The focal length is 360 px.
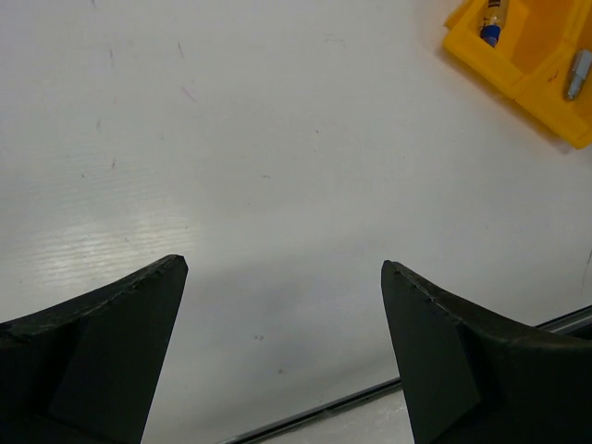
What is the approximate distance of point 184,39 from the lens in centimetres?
36.1

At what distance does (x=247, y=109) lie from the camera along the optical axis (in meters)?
0.37

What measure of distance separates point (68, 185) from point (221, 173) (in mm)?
134

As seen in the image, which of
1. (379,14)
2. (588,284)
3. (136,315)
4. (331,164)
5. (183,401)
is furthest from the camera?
(588,284)

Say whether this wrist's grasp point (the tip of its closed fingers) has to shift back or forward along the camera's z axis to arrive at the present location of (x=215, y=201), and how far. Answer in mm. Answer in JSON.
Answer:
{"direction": "forward", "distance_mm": 204}

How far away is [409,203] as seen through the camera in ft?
1.38

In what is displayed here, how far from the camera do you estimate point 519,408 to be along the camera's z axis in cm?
6.1

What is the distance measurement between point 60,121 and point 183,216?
0.14 metres

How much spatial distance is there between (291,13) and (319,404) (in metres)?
0.42

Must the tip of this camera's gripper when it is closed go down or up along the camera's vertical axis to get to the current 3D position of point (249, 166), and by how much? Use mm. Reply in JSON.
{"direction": "up", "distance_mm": 77}

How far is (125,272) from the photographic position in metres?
0.32

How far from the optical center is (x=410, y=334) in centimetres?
11.2

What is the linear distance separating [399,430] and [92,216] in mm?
375

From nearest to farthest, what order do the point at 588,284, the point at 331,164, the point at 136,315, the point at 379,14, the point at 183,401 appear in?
the point at 136,315, the point at 183,401, the point at 331,164, the point at 379,14, the point at 588,284

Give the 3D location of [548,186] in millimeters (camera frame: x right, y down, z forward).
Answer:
(343, -53, 488)

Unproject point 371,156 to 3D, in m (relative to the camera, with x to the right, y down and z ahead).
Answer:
(0.085, -0.078, 0.411)

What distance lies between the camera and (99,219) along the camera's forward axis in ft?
1.06

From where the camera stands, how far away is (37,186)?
310 millimetres

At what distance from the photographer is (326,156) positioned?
394mm

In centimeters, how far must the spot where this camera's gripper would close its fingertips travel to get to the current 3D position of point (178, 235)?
21.8

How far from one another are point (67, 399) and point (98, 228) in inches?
10.96

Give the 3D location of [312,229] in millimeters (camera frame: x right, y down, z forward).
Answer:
(17, 5, 381)

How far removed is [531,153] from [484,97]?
0.330ft

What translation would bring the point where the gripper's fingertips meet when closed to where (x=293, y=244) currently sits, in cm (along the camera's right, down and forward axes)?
(0.4, 0.3, 22.4)

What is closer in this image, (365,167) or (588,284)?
(365,167)

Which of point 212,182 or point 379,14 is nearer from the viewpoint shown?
point 212,182
